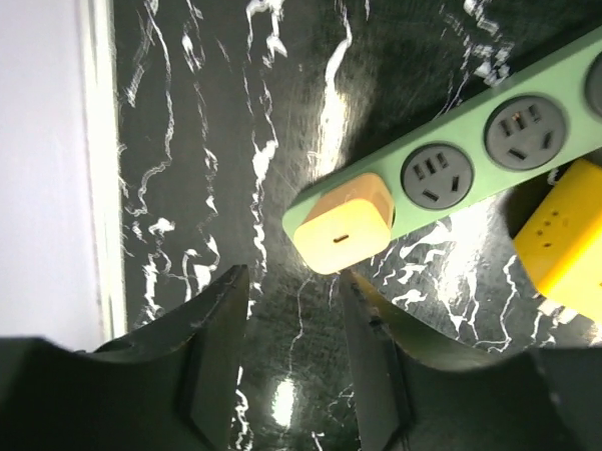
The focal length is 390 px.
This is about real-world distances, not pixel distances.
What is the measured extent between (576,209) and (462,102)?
0.258 feet

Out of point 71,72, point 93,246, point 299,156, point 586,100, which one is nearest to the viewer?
point 586,100

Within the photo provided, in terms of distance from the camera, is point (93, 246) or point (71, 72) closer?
point (71, 72)

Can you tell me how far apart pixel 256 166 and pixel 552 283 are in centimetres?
17.8

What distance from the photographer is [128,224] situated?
0.30m

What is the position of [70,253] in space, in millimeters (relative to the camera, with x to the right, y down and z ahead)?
(-208, 25, 350)

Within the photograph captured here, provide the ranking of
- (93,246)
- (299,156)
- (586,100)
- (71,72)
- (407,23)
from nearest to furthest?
1. (586,100)
2. (407,23)
3. (299,156)
4. (71,72)
5. (93,246)

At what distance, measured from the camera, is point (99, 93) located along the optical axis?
271mm

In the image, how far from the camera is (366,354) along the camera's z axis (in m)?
0.09

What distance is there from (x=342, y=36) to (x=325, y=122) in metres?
0.05

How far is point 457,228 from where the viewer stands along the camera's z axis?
24.1 centimetres

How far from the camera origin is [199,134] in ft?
0.85

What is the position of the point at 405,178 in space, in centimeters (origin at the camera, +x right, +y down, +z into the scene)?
(5.5, -2.5, 20.6)

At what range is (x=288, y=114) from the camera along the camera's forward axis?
0.24 m

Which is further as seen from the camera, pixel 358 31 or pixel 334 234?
pixel 358 31

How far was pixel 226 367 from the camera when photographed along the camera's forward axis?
0.09 metres

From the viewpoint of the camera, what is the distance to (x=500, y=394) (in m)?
0.04

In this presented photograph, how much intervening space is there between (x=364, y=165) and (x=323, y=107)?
47 mm

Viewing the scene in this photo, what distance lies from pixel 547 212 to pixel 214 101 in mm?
205

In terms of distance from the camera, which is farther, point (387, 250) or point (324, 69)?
point (387, 250)

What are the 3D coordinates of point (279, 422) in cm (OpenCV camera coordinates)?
(-1.9, 17.9, 35.2)

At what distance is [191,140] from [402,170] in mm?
142

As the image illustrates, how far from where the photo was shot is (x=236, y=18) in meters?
0.23
